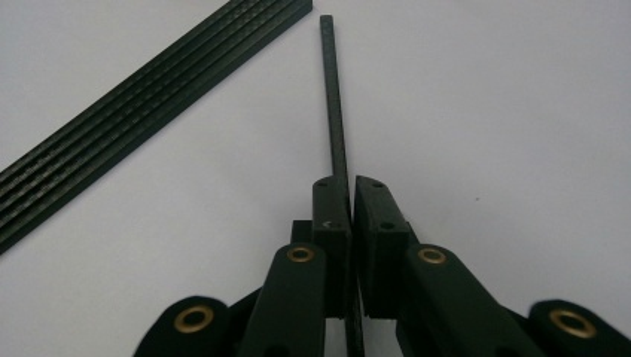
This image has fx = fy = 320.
**How far is point (216,52) from me, looking through this camera? Measure in mm. A rough figure will do. Just the number.**
144

**Along the viewing direction, how far away is point (569,61)? Measure in mm. A rough figure will do. Just the number.**
146

**Is point (39,58) nearer the camera than point (273,198) is? Write 1 for yes and 0 for no.**
0

